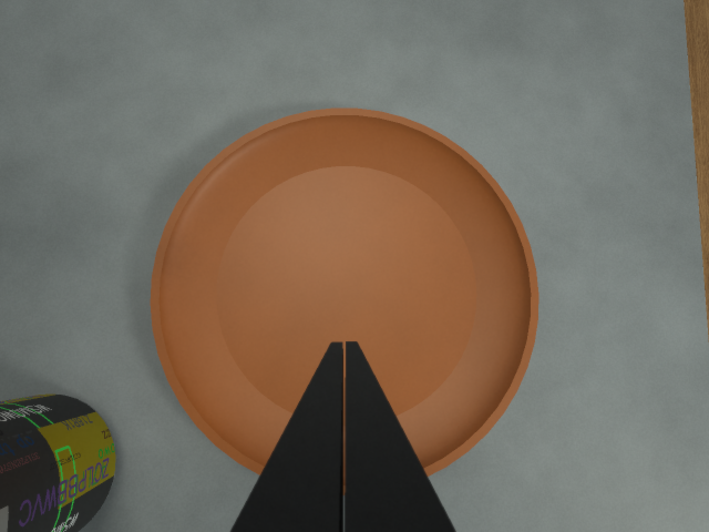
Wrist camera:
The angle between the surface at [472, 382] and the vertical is 70°.
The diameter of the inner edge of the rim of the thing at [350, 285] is 0.148 m.
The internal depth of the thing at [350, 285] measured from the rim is 0.009 m.
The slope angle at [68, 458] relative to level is 90°.
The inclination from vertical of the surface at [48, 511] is 0°.
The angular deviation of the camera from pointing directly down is 11°.
